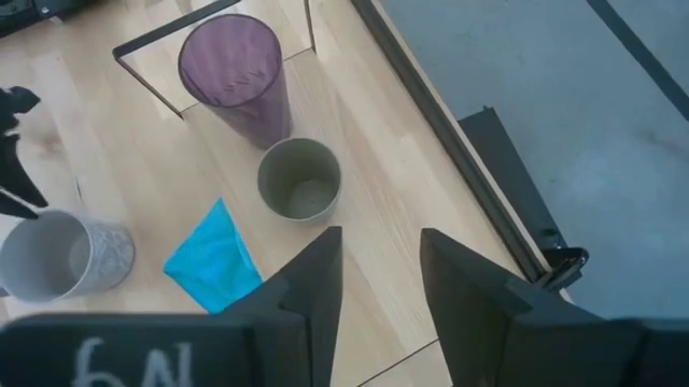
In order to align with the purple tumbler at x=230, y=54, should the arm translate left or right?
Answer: Left.
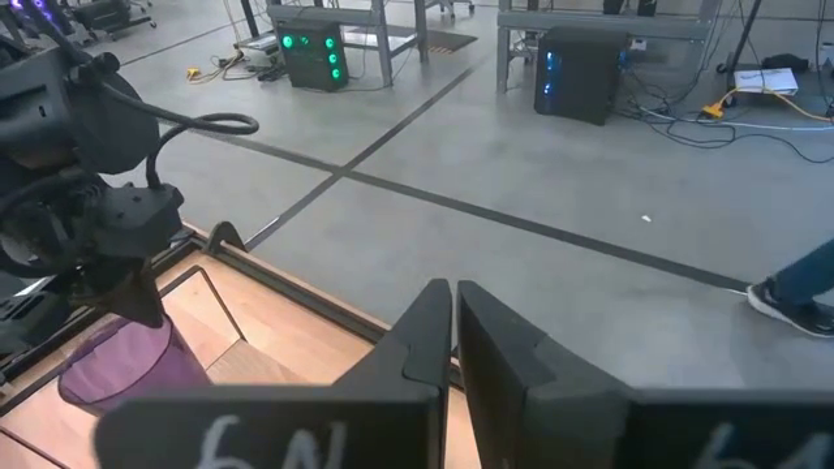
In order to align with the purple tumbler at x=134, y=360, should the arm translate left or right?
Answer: Left.
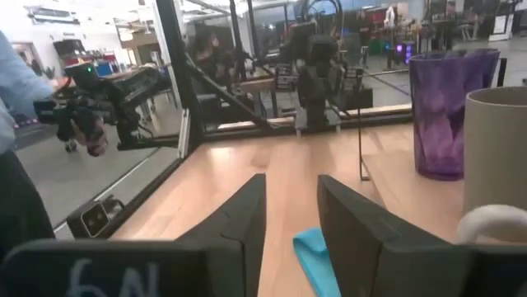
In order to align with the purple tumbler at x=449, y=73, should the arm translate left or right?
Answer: Right.
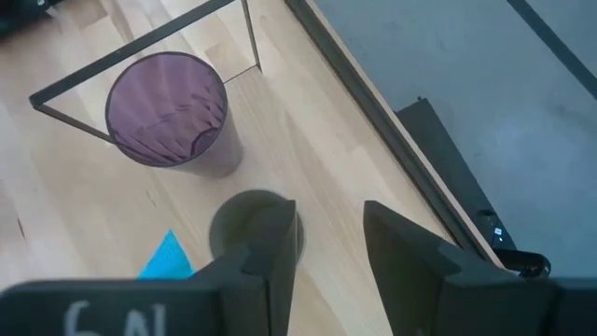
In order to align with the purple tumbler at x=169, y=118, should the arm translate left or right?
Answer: Left.
